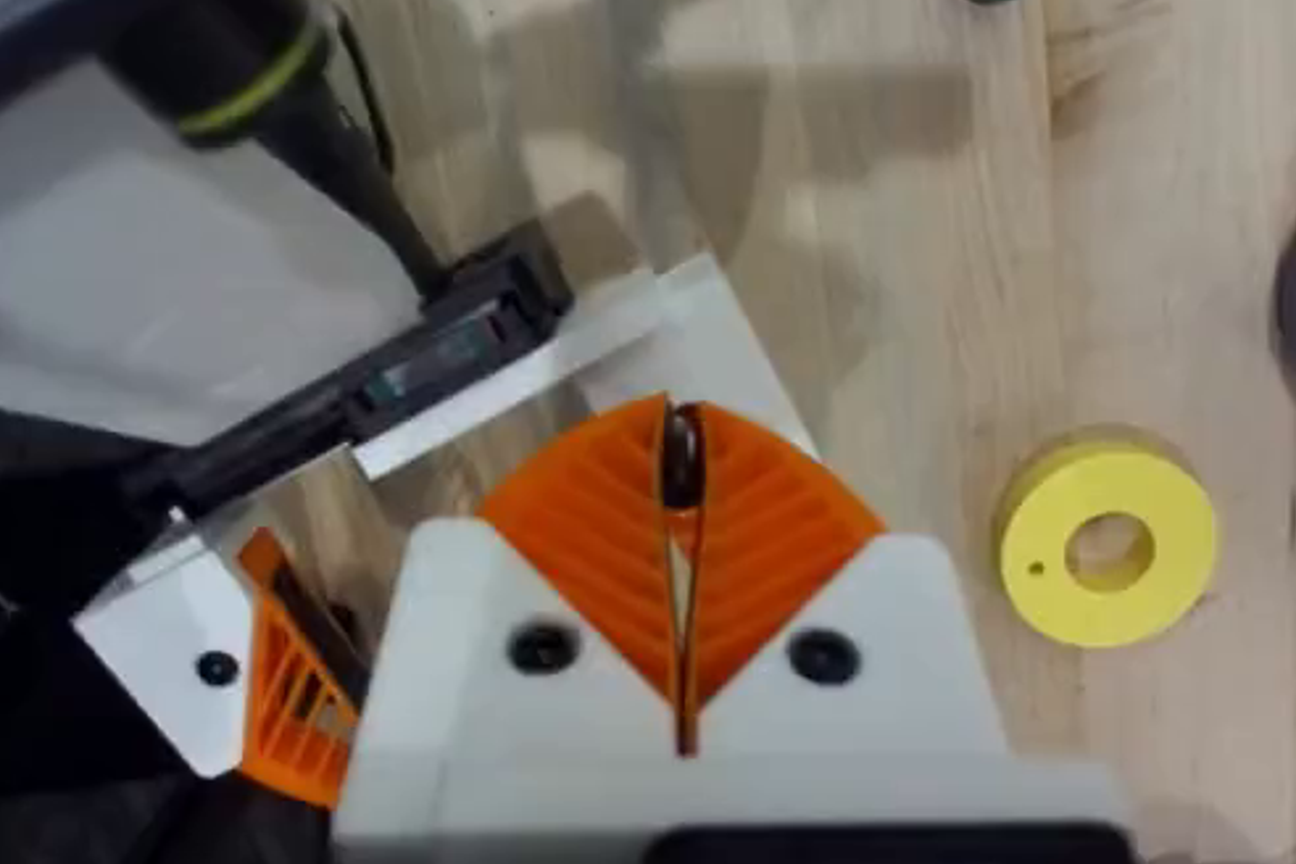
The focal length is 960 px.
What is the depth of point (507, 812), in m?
0.095
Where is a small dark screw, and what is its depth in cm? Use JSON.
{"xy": [820, 649], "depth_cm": 11.7}
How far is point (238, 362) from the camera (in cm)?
17.3
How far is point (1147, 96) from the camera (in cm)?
36.2
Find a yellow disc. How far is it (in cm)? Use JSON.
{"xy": [1097, 478], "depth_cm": 38.8}
